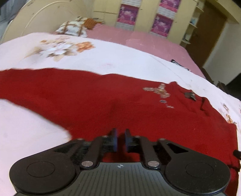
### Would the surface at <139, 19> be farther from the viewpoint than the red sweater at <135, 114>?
yes

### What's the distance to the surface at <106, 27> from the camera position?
155.9cm

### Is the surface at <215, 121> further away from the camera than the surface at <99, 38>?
no

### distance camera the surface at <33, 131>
13.8cm

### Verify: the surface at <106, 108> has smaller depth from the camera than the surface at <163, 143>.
no

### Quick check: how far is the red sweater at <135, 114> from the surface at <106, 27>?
190.7cm

